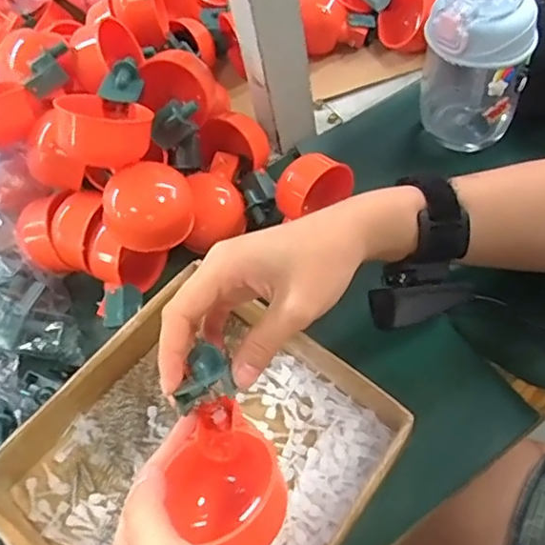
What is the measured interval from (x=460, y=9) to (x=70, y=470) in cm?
40.0

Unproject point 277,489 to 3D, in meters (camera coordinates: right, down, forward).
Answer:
(0.003, 0.106, 0.282)

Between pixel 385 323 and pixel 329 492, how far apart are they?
0.107m

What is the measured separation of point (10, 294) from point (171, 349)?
0.199m

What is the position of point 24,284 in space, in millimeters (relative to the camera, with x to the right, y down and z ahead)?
(-183, 8, 439)

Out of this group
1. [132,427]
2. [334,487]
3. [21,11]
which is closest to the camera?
[334,487]

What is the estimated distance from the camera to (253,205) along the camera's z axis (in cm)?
45.6

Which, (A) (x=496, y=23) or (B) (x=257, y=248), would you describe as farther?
(A) (x=496, y=23)

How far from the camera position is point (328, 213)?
1.027ft

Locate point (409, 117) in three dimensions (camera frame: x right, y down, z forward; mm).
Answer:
(126, -143, 500)

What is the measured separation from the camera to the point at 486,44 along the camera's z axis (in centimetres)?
38.2

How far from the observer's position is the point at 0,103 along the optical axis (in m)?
0.424

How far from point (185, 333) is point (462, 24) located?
0.912 feet

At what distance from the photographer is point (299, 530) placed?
332 millimetres

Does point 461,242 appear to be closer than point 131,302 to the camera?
Yes

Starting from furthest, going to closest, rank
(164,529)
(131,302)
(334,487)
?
(131,302), (334,487), (164,529)

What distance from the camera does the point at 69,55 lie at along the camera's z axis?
438 mm

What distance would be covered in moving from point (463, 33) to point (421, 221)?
5.84 inches

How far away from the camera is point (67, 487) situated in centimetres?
37.3

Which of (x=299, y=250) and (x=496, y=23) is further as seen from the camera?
(x=496, y=23)

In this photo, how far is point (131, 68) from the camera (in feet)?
1.382

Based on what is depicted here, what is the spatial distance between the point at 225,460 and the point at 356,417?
9.0 cm

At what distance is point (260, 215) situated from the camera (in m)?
0.456
